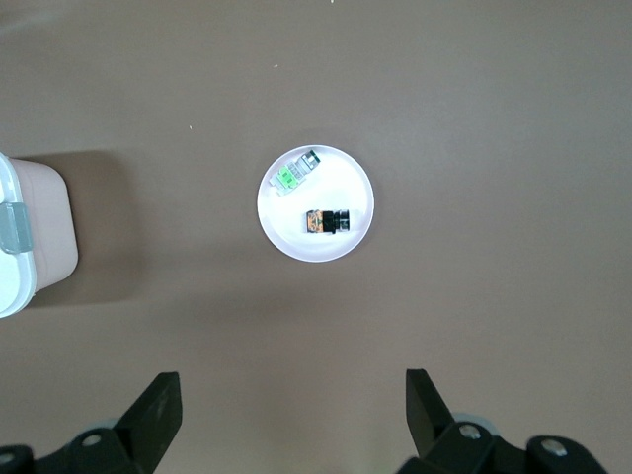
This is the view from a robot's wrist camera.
> How much distance separates the camera from point (356, 58)?
~58.8 cm
> Please report the distance between the lens and point (230, 216).
~63.1 cm
> So how far away from us is point (524, 441) in this picture?
~65.6 cm
> Say the depth of point (364, 123).
~60.1 cm
